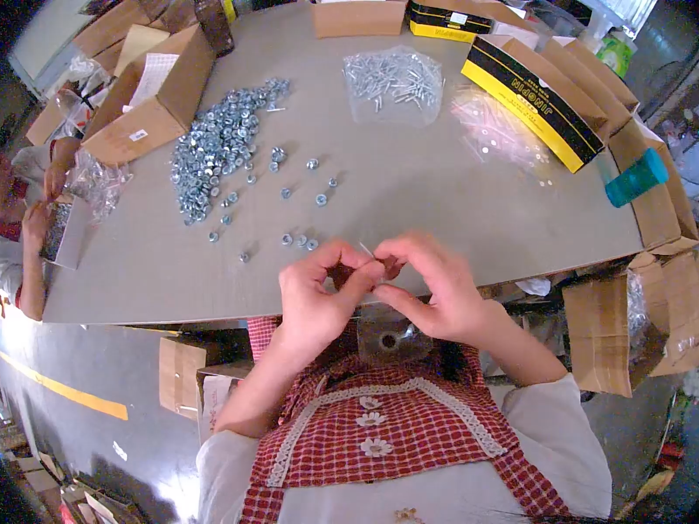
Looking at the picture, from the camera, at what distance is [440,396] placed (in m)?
0.256

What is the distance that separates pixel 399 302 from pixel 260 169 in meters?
0.290

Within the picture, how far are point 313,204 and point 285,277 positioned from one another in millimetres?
148

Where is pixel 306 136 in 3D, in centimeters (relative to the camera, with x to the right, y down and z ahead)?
(-7.0, -20.1, 39.3)

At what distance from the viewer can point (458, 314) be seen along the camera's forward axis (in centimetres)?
23.9

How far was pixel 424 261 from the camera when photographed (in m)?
0.231

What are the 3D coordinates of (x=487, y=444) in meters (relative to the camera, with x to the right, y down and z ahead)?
(0.119, 0.162, 0.172)

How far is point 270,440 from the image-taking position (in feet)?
0.762

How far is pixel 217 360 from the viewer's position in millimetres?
812

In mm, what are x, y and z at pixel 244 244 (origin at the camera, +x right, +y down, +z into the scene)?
(-143, -24, 346)

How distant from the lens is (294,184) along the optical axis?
0.369m

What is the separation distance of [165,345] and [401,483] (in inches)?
40.10

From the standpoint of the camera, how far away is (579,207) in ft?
1.159

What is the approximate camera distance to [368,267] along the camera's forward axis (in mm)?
259

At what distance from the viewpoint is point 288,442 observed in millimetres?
214
